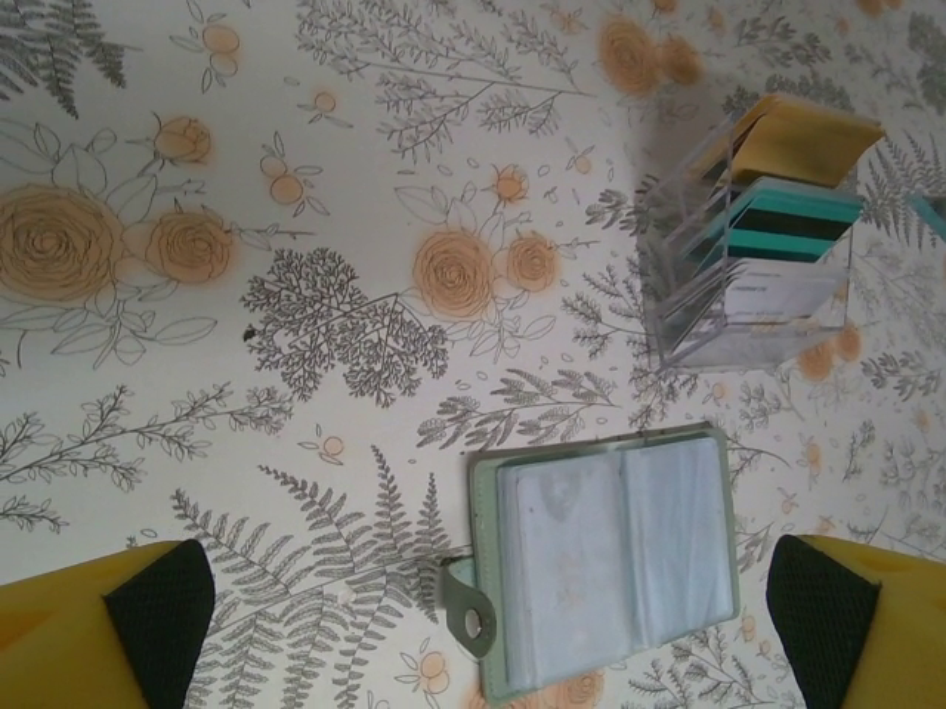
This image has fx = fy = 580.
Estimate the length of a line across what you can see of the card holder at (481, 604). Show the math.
True span ≈ 10.1 cm
Edge pixels: (574, 445), (603, 663)
Span in the image = √((603 - 574)² + (663 - 445)²) = 220 px
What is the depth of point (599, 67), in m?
0.31
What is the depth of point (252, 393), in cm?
21.3
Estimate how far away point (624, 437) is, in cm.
29.4
